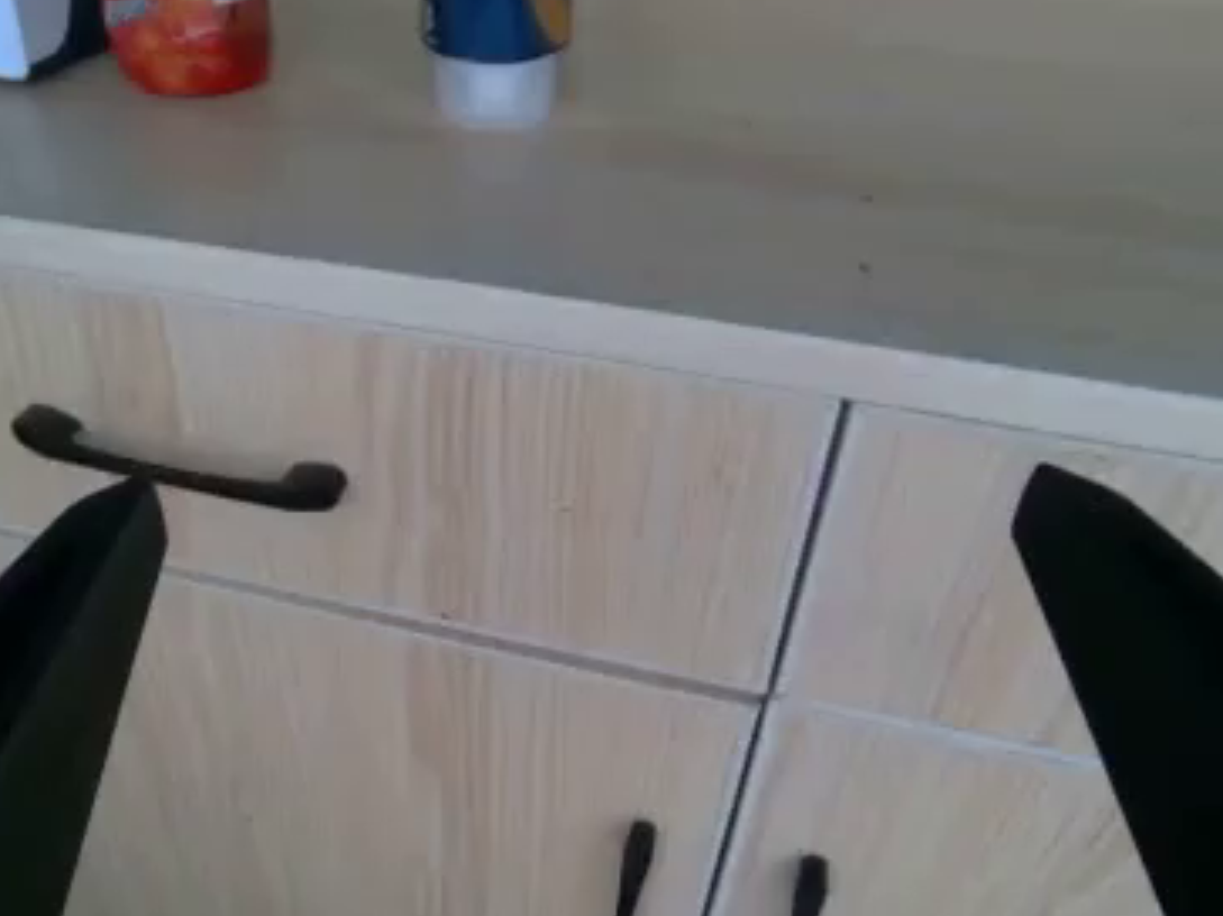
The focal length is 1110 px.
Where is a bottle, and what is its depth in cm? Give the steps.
Location: (190, 15)
Endpoints: (109, 21), (271, 21)
Apparent span = 271 − 109 = 162 px
Real span ≈ 6.2 cm
Depth = focal length × real span ÷ apparent span = 1110 × 6.2 ÷ 162 = 42.5 cm
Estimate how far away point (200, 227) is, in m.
0.357
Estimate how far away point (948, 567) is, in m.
0.393
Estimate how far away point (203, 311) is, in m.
0.364
